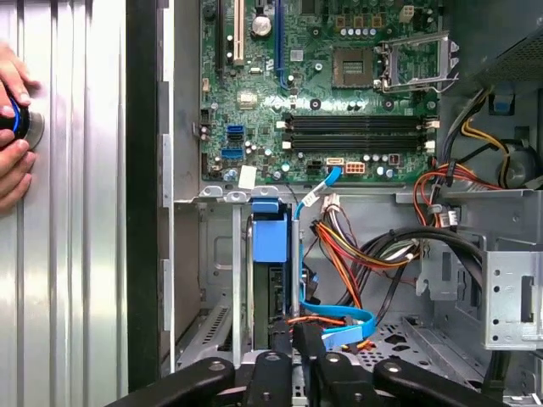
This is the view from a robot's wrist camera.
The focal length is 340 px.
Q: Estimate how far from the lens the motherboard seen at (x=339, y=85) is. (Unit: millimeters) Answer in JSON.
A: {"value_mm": 352}
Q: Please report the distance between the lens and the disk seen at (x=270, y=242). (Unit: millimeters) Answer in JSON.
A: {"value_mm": 216}
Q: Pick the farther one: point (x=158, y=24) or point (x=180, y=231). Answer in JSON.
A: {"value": "point (x=180, y=231)"}
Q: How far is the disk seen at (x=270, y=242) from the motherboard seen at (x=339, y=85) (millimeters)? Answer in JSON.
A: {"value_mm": 216}
